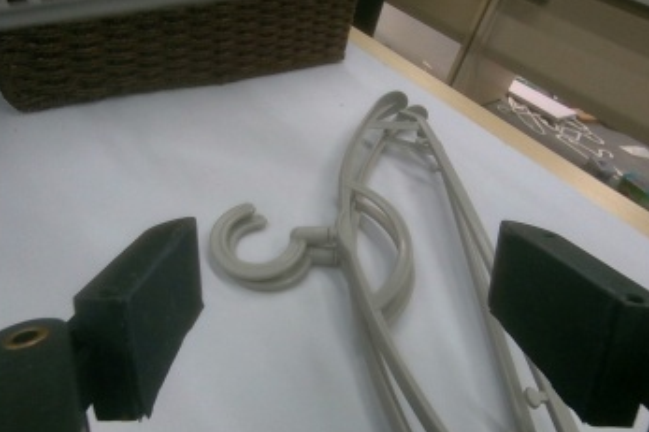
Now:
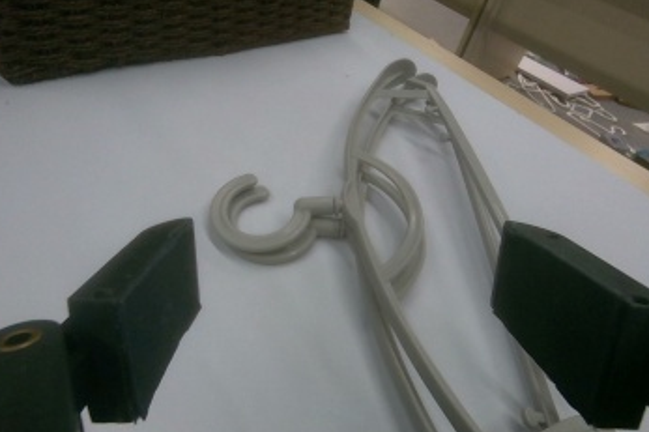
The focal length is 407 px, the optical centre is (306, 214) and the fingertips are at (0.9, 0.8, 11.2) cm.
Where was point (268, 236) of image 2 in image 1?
[265, 264]
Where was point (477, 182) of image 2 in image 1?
[464, 212]
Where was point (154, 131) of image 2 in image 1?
[156, 159]
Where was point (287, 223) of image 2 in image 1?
[283, 251]
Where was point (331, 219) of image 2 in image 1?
[326, 248]
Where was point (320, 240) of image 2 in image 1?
[315, 268]
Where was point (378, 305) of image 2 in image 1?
[368, 330]
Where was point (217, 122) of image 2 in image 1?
[217, 151]
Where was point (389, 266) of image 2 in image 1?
[380, 295]
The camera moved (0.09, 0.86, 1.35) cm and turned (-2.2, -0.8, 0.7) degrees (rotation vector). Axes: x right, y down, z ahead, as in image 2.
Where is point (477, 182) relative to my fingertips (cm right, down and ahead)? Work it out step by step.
Same point in image 1: (464, 212)
Lens distortion: small
Corrected for the turn = (464, 212) rotated by (2.2, 0.8, -0.7) degrees = (471, 194)
Parallax in y = 194 - 182 = 12 px
Pixels from centre = 194 - 214 = -20 px
Depth = (focal length · move down - pixels from centre · move ahead) / parallax = (407 · 0.86 - (-20) · 1.35) / 12 = (350.02 - (-27)) / 12 = 377.02 / 12 = 31.4 cm
Right of the camera = (x - centre x) · depth / focal length = (477 - 306) · 31.4 / 407 = 13.2 cm
Down from the camera = (y - centre y) · depth / focal length = (182 - 214) · 31.4 / 407 = -2.5 cm
From the fingertips = (right, down, depth) - fingertips = (13.2, -2.5, 31.4) - (0.9, 0.8, 11.2) = (12.3, -3.3, 20.2) cm
Between the fingers? no
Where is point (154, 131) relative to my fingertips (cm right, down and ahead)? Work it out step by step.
Same point in image 1: (156, 159)
Lens distortion: small
Corrected for the turn = (156, 159) rotated by (2.2, 0.8, -0.7) degrees = (161, 145)
Parallax in y = 145 - 131 = 14 px
Pixels from centre = 145 - 214 = -69 px
Depth = (focal length · move down - pixels from centre · move ahead) / parallax = (407 · 0.86 - (-69) · 1.35) / 14 = (350.02 - (-93.15)) / 14 = 443.17 / 14 = 31.7 cm
Right of the camera = (x - centre x) · depth / focal length = (154 - 306) · 31.7 / 407 = -11.8 cm
Down from the camera = (y - centre y) · depth / focal length = (131 - 214) · 31.7 / 407 = -6.5 cm
From the fingertips = (right, down, depth) - fingertips = (-11.8, -6.5, 31.7) - (0.9, 0.8, 11.2) = (-12.7, -7.3, 20.5) cm
Between the fingers? no
